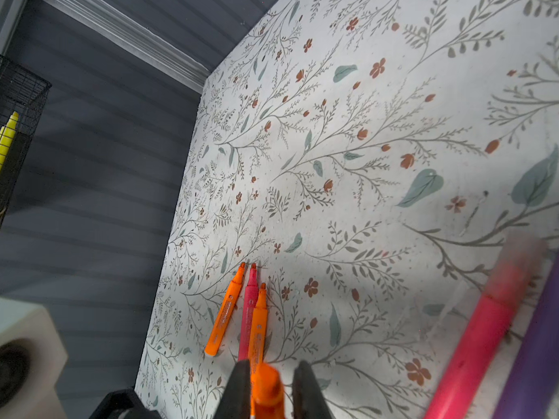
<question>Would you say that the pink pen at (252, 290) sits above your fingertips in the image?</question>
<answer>Yes.</answer>
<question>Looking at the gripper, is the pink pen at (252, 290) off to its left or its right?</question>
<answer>Left.</answer>
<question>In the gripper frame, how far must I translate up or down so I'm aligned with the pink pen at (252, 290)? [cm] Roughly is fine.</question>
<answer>Down by 11 cm.</answer>
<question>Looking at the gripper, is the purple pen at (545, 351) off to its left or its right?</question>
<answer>Right.</answer>
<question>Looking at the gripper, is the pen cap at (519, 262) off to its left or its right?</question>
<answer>Right.</answer>
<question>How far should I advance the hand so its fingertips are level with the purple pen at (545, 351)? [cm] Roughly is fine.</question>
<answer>~2 cm.</answer>
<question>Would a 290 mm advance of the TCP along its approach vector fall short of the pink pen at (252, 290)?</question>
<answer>No.</answer>
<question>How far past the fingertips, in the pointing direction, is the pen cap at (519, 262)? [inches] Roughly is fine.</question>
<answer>~2 in.</answer>
